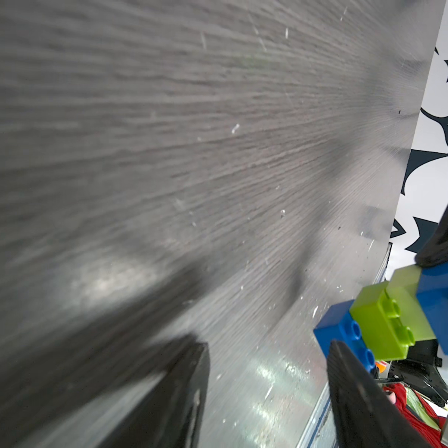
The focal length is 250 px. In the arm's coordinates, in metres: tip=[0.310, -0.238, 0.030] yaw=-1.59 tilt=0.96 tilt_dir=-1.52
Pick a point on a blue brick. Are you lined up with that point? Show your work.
Blue brick: at (444, 310)
Where the gripper would land, going straight down: (228, 337)
Error right in the picture: about 0.072 m
Error up in the picture: about -0.002 m
Picture right, in the arm's axes = (cos(yaw), sin(yaw)) = (cos(-1.59), sin(-1.59)) = (-0.019, -1.000)
Picture up, in the arm's axes = (-sin(yaw), cos(yaw)) = (1.000, -0.019)
Move = error right * picture right + error up * picture up = 0.072 * (-0.019, -1.000) + (-0.002) * (1.000, -0.019) = (-0.003, -0.072) m
Target = tip + move = (0.310, -0.238) + (-0.003, -0.072) = (0.307, -0.310) m
Distance to move = sqrt((-0.003)^2 + (-0.072)^2) = 0.072 m
Lined up (within 0.02 m)? 0.072 >= 0.02, so no
